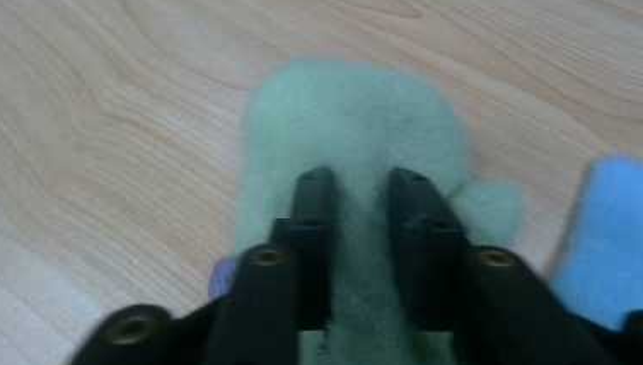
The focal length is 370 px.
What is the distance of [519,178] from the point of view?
0.400 ft

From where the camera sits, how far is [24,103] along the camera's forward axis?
0.141m

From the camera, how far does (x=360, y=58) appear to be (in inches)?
5.67

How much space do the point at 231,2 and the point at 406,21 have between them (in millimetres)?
75

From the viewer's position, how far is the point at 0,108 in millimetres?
140

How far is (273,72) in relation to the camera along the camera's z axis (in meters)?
0.143

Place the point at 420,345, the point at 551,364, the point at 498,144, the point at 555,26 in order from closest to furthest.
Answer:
the point at 551,364 → the point at 420,345 → the point at 498,144 → the point at 555,26

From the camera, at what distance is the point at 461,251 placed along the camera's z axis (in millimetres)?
71

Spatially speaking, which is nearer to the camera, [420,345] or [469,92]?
[420,345]

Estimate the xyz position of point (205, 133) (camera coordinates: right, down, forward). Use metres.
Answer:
(-0.041, -0.017, 0.133)

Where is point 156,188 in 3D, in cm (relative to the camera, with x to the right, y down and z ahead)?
(-5.6, 0.2, 12.5)

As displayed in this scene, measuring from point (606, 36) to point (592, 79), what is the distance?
0.023 metres

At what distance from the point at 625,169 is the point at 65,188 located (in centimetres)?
18.4

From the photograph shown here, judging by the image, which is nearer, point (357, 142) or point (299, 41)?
point (357, 142)

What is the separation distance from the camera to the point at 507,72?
139 millimetres

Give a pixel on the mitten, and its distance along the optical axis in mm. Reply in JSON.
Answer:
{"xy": [355, 140], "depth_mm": 93}

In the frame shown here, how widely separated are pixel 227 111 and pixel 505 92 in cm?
10.2

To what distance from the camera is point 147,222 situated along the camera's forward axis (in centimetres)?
12.0
